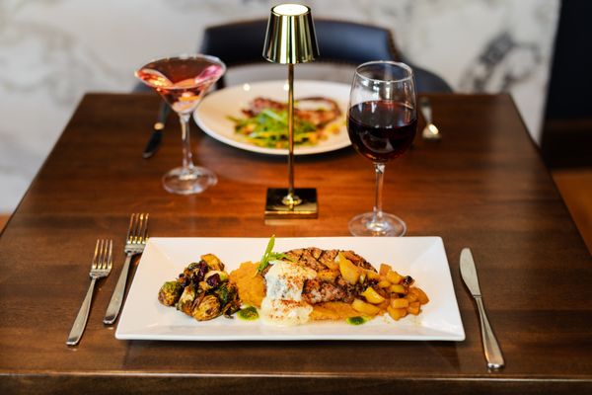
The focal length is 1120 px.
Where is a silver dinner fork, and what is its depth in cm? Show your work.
Position in the image: (129, 251)
Opposite edges: (109, 324), (143, 213)
Span in pixels = sqrt((143 - 109)**2 + (324 - 213)**2) = 116 px
Real span ~ 14.4 cm
Distance = focal length * real span / span in pixels = 1120 * 14.4 / 116 = 139.0 cm
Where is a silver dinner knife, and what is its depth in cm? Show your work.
Position in the image: (482, 317)
Opposite edges: (463, 249), (497, 368)
Span in pixels = sqrt((497 - 463)**2 + (368 - 249)**2) = 124 px
Real span ~ 13.5 cm
Distance = focal length * real span / span in pixels = 1120 * 13.5 / 124 = 121.9 cm
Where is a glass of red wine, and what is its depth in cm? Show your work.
Position in the image: (381, 131)
Opposite edges: (377, 234), (385, 62)
Span in pixels = sqrt((385 - 377)**2 + (234 - 62)**2) = 172 px
Real span ~ 20.8 cm
Distance = focal length * real span / span in pixels = 1120 * 20.8 / 172 = 135.4 cm
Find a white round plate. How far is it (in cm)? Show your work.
Position in the image: (270, 90)
Opposite edges: (193, 114), (345, 112)
Span in pixels = sqrt((345 - 193)**2 + (114 - 112)**2) = 152 px
Real span ~ 24.0 cm
Distance = focal length * real span / span in pixels = 1120 * 24.0 / 152 = 176.8 cm
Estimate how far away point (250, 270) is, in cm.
129.8
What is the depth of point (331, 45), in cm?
210.9
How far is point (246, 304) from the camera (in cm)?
124.5
